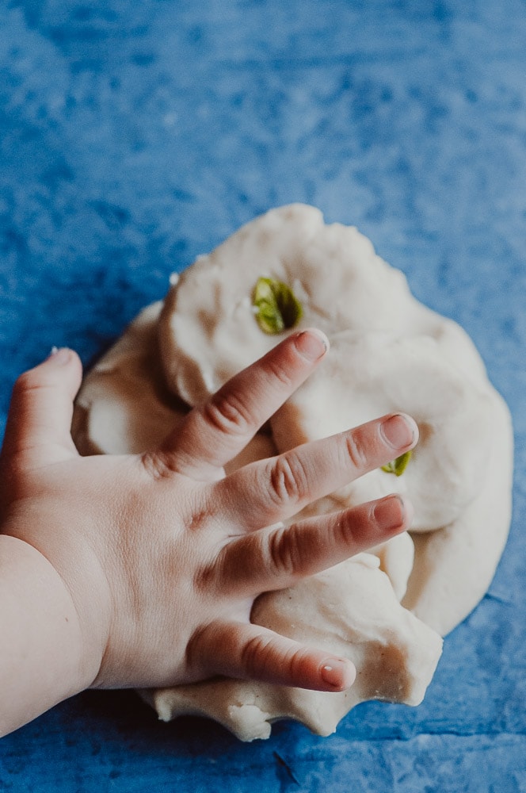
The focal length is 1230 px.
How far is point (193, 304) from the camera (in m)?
0.265
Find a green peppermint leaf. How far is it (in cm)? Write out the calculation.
Location: (275, 306)
Endpoints: (260, 277), (287, 329)
Span in the image = sqrt((287 - 260)^2 + (329 - 277)^2) = 59 px
Actual span: about 1.3 cm
Depth = focal length * actual span / span in the image = 1230 * 1.3 / 59 = 27.1 cm
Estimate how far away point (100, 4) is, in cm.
32.9
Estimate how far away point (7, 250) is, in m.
0.301
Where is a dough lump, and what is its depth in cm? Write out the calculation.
Location: (335, 399)
Endpoints: (248, 224), (418, 700)
Span in the image = sqrt((418 - 248)^2 + (700 - 224)^2) = 505 px
Actual span: about 10.7 cm
Depth = focal length * actual span / span in the image = 1230 * 10.7 / 505 = 26.1 cm
